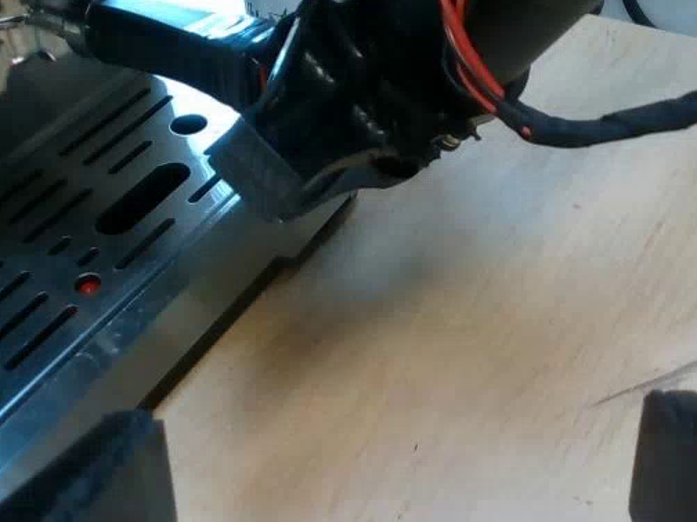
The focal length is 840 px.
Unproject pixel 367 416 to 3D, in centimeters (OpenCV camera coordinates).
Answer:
(0.8, 6.8, 36.5)

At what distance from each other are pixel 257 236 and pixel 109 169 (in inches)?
3.19

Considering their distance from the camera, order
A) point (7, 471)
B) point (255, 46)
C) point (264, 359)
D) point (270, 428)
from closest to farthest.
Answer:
point (255, 46), point (7, 471), point (270, 428), point (264, 359)

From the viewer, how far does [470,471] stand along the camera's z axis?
34.3cm

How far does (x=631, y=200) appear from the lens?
46.2 cm

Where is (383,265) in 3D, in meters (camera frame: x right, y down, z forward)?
(0.018, 0.003, 0.433)

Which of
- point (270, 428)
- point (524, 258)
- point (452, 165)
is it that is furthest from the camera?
point (452, 165)

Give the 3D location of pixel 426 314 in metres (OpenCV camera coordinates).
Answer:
(0.038, 0.026, 0.408)

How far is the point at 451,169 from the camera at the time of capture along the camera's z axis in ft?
1.611

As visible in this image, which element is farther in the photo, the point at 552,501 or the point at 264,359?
the point at 264,359

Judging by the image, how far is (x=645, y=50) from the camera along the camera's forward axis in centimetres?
57.9

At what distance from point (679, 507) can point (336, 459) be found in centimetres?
25.7

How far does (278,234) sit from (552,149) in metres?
0.192

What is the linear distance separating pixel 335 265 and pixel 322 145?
16.8cm

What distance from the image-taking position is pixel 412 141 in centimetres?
27.3

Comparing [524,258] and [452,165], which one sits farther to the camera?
[452,165]

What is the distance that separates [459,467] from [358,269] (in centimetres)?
12.6

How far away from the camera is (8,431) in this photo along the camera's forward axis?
0.301m

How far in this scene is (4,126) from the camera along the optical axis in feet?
1.331

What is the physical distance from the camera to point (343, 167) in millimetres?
285

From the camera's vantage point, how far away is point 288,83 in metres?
0.265

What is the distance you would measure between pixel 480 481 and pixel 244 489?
9.6 centimetres

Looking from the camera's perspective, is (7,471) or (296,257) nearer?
(7,471)
